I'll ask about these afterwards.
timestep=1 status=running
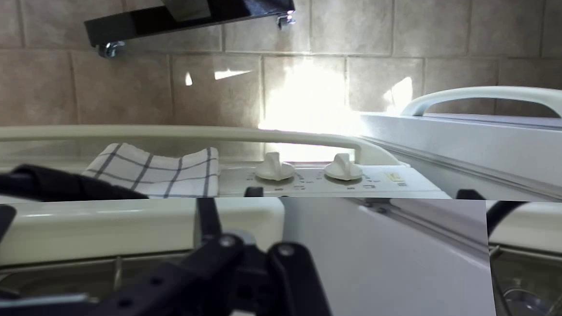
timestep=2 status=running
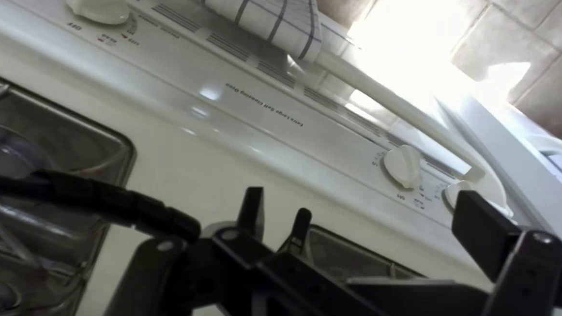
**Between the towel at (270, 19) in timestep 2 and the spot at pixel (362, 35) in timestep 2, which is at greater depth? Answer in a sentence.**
Seen from the camera, of the towel at (270, 19) in timestep 2 and the spot at pixel (362, 35) in timestep 2 the further one is the spot at pixel (362, 35) in timestep 2.

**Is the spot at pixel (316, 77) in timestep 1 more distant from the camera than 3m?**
No.

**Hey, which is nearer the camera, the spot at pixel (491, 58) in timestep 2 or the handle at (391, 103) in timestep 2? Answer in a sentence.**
In the comparison between the spot at pixel (491, 58) in timestep 2 and the handle at (391, 103) in timestep 2, the closer to the camera is the handle at (391, 103) in timestep 2.

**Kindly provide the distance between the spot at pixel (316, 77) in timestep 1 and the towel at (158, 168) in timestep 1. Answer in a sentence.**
A straight line from the spot at pixel (316, 77) in timestep 1 to the towel at (158, 168) in timestep 1 would be 0.94m long.

